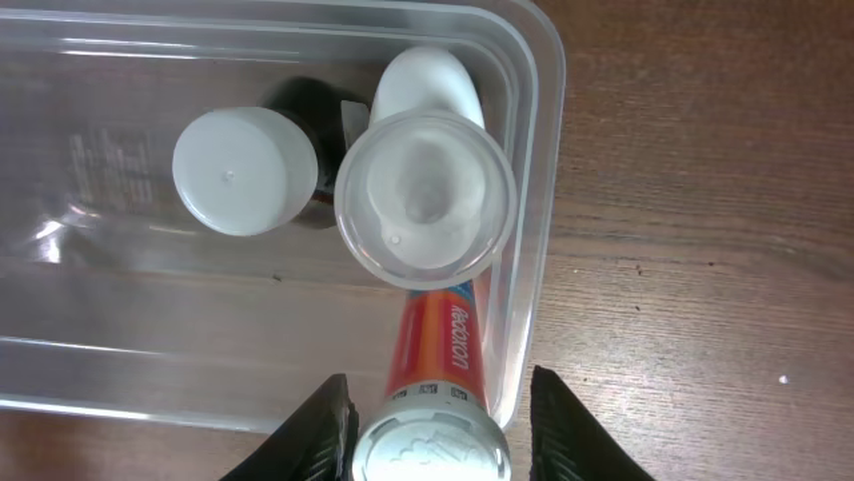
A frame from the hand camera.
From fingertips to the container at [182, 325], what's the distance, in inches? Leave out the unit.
8.2
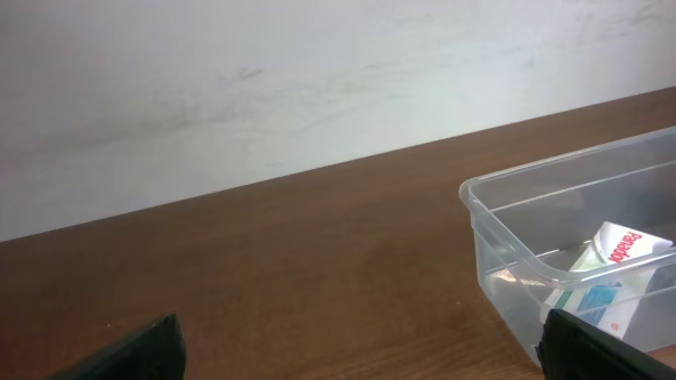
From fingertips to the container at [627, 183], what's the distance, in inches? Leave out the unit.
13.5
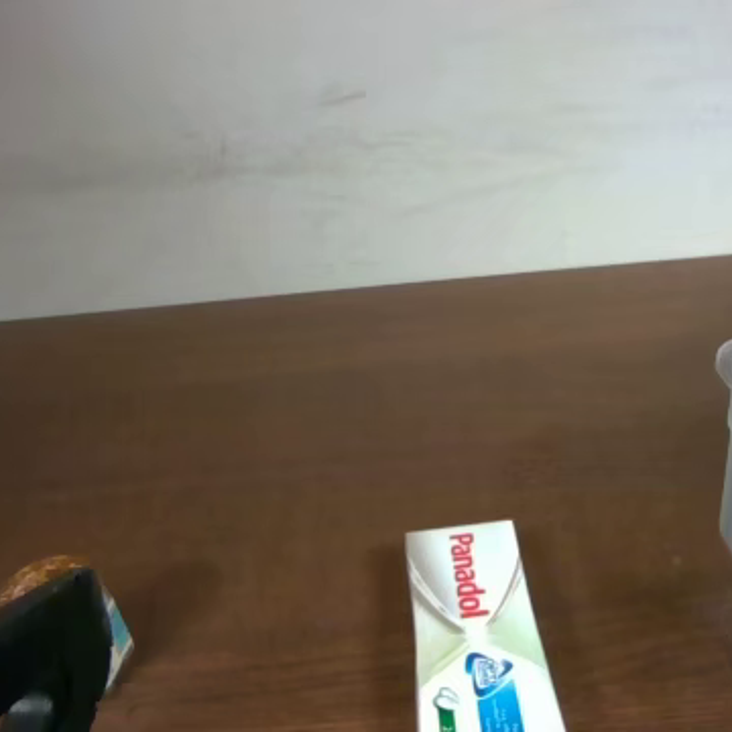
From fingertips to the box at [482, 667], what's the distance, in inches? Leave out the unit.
6.4
